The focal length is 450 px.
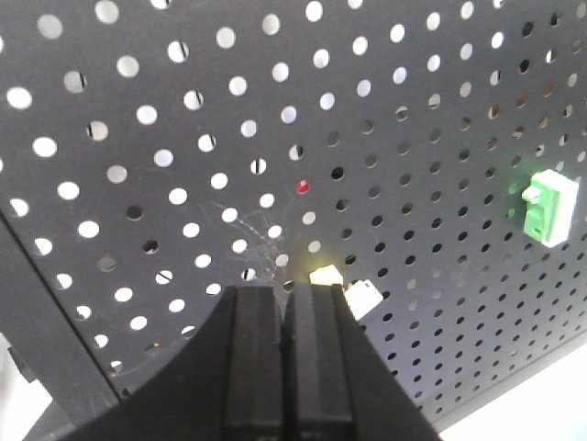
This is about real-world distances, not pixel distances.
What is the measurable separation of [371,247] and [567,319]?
20.4cm

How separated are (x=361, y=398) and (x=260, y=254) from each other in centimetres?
12.5

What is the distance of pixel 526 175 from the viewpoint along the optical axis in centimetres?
23.6

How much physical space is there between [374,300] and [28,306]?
14.6 centimetres

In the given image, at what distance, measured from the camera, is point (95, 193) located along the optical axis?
0.517 feet

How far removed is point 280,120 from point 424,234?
0.336ft

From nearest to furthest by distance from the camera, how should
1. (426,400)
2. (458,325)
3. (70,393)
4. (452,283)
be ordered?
(70,393) → (452,283) → (458,325) → (426,400)

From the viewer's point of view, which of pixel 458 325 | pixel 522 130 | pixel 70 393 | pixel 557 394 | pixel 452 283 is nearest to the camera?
pixel 70 393

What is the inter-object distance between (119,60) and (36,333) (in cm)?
10.8

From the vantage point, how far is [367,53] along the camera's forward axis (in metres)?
0.171

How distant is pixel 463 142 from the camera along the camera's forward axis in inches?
8.25

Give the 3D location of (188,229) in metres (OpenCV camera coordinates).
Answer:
(-0.037, 0.011, 0.176)

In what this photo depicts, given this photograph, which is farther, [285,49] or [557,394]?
[557,394]

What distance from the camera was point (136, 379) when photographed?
20.0 cm

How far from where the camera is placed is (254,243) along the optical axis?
0.628 feet

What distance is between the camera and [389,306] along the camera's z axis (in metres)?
0.240

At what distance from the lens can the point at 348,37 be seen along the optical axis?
0.544 ft

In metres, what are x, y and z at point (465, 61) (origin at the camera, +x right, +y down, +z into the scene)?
(0.076, -0.058, 0.190)

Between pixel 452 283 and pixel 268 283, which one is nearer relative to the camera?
pixel 268 283

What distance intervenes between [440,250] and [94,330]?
16.8cm

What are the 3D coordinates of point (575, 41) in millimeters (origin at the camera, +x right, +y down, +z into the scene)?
(137, -74, 212)

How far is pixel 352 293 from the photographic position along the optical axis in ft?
0.702

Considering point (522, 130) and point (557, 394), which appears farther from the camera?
point (557, 394)
